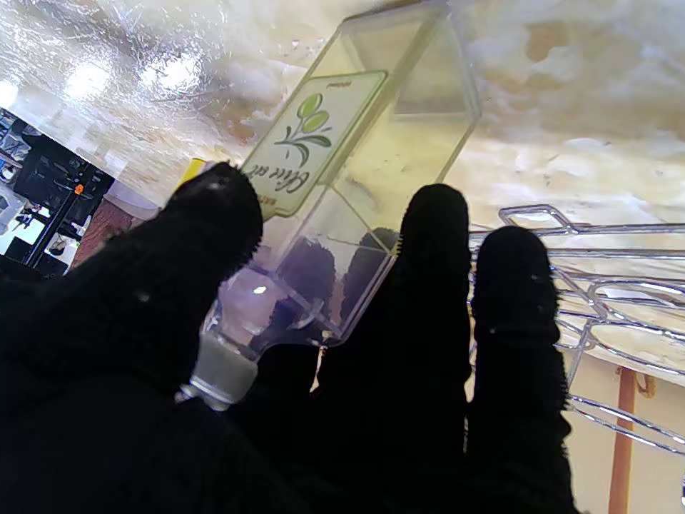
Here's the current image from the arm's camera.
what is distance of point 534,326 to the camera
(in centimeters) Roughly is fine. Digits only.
11

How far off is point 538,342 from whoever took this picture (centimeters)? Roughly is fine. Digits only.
11

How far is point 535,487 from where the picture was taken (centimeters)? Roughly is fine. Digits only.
9

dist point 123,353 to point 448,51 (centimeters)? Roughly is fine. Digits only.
12

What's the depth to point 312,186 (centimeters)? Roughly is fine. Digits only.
11

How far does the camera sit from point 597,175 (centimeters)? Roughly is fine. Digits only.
15

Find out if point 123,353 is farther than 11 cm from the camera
no

